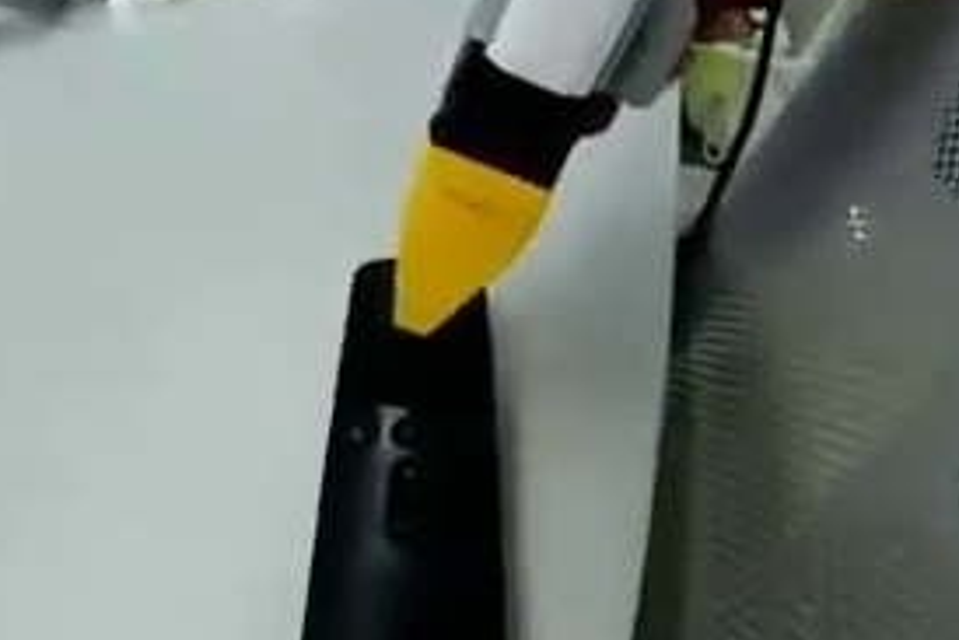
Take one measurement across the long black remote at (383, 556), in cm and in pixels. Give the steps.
Actual size ≈ 3.7 cm
Edge pixels: (313, 556), (502, 556)
Size in the image = 502 − 313 = 189 px
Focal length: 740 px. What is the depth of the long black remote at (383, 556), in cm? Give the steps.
Distance = focal length × actual size ÷ size in the image = 740 × 3.7 ÷ 189 = 14.5 cm
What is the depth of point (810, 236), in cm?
17.6
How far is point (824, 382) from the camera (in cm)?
15.6
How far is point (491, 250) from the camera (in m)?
0.147
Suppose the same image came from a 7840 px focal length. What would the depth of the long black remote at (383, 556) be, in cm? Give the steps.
Distance = focal length × actual size ÷ size in the image = 7840 × 3.7 ÷ 189 = 153.5 cm
